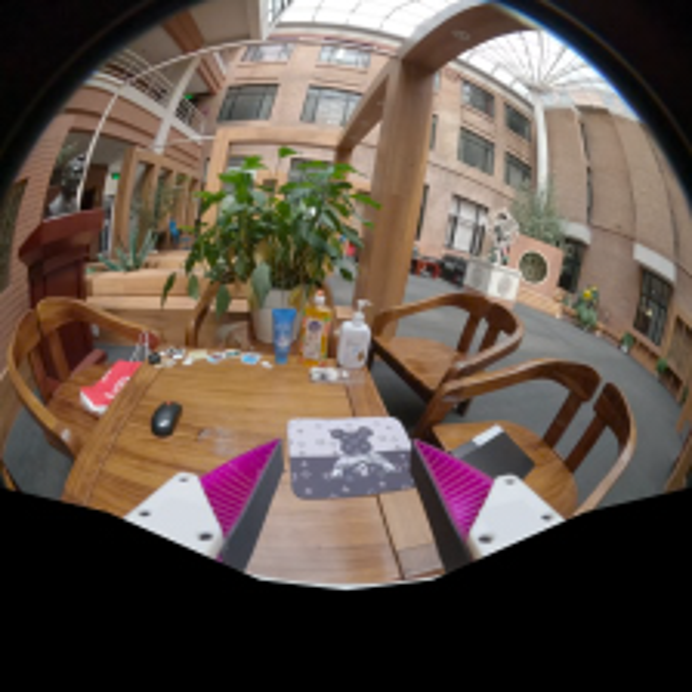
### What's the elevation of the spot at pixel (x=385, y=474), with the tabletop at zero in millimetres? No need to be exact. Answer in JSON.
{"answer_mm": 0}

